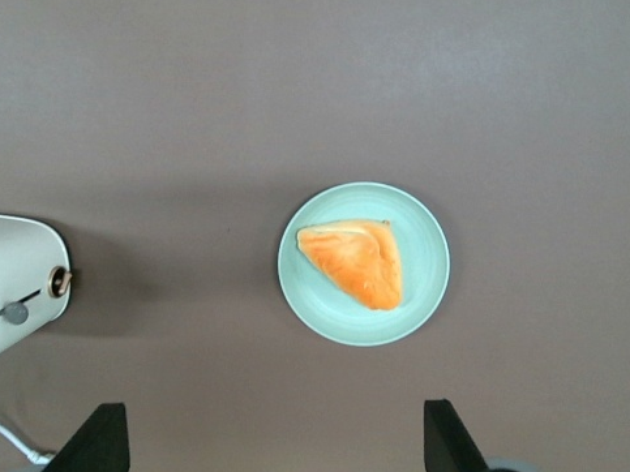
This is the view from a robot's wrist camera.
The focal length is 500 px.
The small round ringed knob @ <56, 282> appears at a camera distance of 59.8 centimeters.
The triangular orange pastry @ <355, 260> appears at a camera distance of 56.3 centimeters.
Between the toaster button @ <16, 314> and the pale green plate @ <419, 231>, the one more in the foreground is the toaster button.
